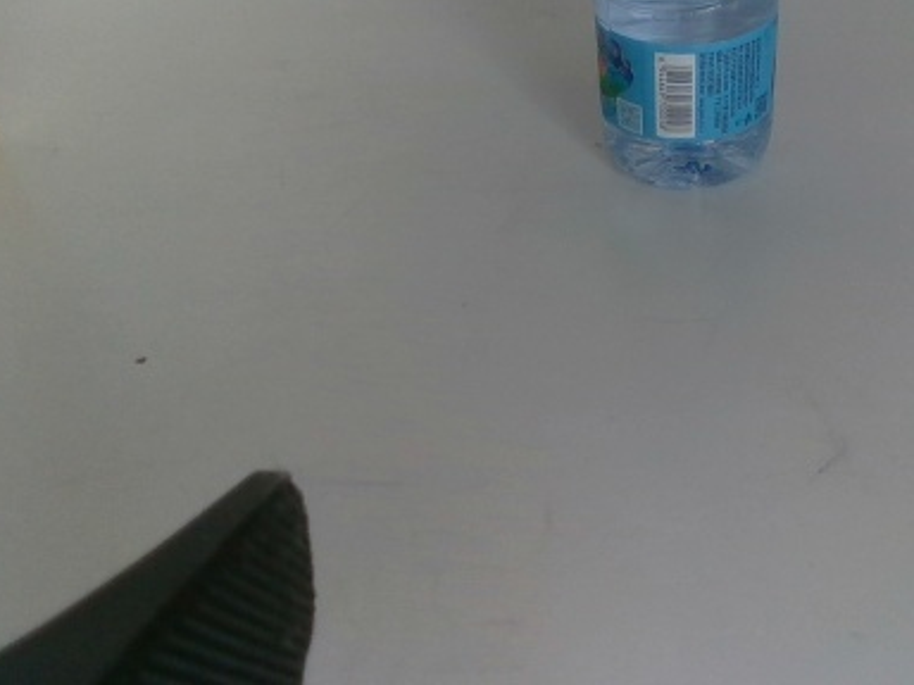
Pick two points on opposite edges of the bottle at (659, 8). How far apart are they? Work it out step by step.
Actual span ≈ 6.3 cm
Endpoints: (596, 8), (777, 8)
Span in the image = 777 - 596 = 181 px
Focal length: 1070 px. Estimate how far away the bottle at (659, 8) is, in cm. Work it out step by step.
Distance from the camera = focal length · actual span / span in the image = 1070 · 6.3 / 181 = 37.2 cm
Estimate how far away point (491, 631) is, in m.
0.258
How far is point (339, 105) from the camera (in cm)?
48.1
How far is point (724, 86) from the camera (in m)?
0.380
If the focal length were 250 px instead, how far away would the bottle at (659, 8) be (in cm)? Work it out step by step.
Distance from the camera = focal length · actual span / span in the image = 250 · 6.3 / 181 = 8.7 cm
